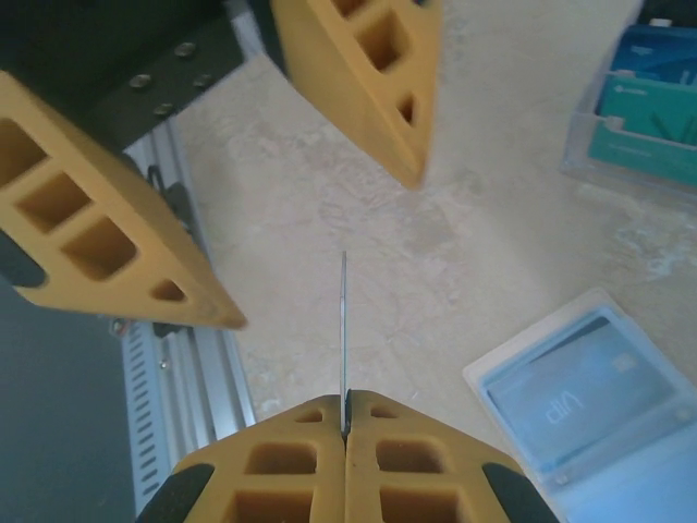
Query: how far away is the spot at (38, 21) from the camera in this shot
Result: About 9.3 cm
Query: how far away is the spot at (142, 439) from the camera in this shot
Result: About 38.6 cm
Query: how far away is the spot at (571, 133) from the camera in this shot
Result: About 30.8 cm
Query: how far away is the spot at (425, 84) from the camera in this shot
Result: About 9.3 cm
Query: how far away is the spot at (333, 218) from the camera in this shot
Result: About 40.6 cm
